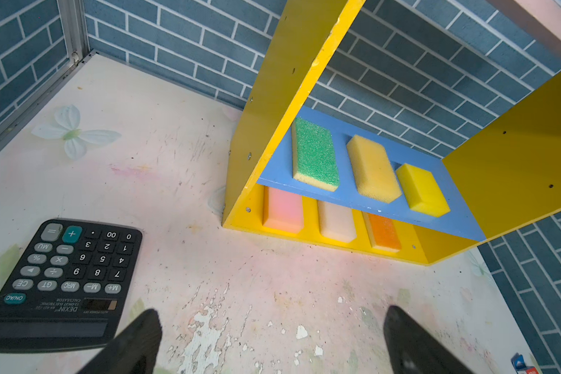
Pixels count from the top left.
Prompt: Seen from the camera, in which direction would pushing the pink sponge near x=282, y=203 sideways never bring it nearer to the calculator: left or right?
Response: right

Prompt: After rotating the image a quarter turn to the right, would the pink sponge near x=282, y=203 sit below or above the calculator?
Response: below

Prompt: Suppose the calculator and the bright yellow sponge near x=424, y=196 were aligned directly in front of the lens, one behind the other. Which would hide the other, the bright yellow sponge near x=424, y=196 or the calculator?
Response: the calculator

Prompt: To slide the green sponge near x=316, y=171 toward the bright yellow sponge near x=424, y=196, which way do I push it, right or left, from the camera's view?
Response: right

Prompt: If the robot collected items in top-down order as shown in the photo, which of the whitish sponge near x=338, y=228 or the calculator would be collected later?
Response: the calculator

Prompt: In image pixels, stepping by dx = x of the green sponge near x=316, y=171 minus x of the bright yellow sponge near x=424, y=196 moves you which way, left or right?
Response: left

